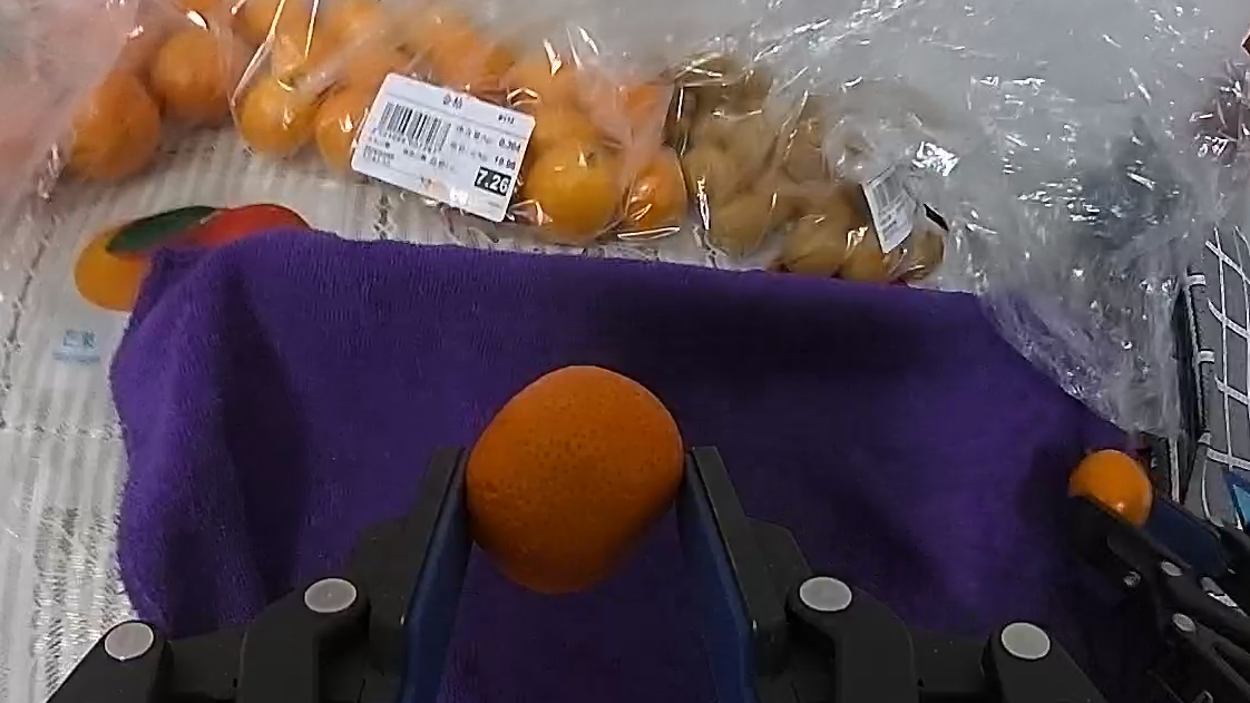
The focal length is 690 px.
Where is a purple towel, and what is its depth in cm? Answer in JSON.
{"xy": [387, 388], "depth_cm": 18.2}
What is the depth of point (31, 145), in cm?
16.3
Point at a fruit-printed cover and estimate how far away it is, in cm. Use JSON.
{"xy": [30, 365], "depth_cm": 16.3}
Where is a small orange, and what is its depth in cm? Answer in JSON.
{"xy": [576, 494], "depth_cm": 10.7}
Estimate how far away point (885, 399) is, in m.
0.229
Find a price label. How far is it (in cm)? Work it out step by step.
Position in the image: (453, 120)
Edges: (424, 199), (458, 91)
Size in the image = √((458 − 424)² + (199 − 91)²) = 113 px
Actual size ≈ 3.9 cm
Depth = focal length × actual size / size in the image = 690 × 3.9 / 113 = 23.8 cm
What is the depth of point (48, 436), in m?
0.153
